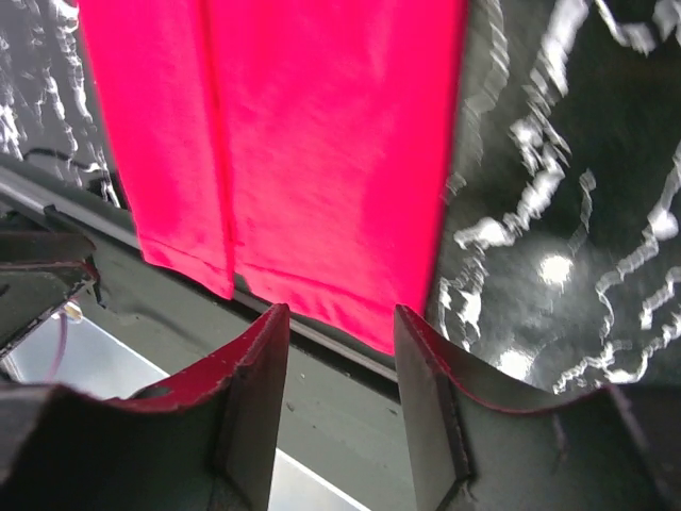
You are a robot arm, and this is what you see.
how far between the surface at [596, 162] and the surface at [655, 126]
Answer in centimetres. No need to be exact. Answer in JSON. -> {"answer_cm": 2}
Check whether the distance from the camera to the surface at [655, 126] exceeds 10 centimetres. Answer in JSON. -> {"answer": true}
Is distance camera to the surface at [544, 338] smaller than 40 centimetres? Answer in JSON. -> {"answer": true}
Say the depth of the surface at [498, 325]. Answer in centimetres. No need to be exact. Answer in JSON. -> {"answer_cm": 19}
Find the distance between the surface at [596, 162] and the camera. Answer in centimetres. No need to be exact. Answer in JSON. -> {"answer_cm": 14}
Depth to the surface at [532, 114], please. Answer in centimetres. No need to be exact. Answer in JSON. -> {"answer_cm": 15}
